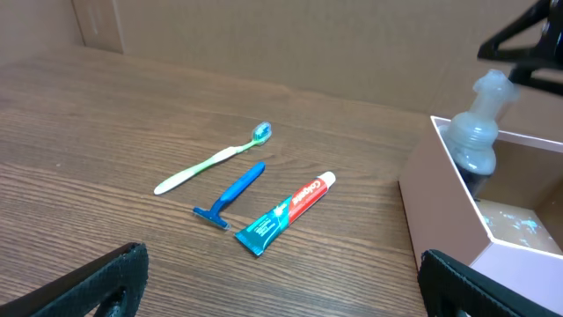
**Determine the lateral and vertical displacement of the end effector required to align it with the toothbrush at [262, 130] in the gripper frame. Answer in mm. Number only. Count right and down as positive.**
-29, 74

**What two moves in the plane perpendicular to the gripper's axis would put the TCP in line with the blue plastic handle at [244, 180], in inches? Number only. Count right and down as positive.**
-1.7, 3.8

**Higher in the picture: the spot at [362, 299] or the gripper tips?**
the gripper tips

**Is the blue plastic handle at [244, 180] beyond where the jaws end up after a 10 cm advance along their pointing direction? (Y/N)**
Y

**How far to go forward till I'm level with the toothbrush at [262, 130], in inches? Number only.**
12.7

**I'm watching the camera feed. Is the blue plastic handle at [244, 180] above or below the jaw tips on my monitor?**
above

